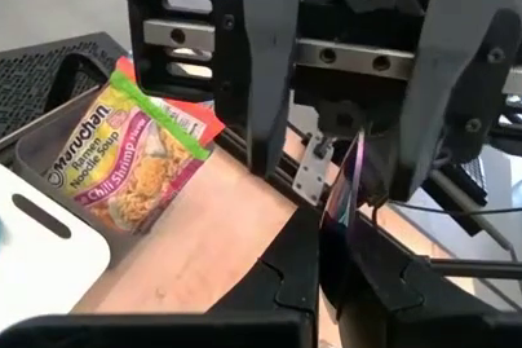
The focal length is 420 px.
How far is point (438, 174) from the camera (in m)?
0.912
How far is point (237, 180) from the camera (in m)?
0.618
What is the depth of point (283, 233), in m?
0.088
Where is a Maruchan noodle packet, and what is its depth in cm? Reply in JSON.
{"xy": [133, 154], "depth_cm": 40.1}
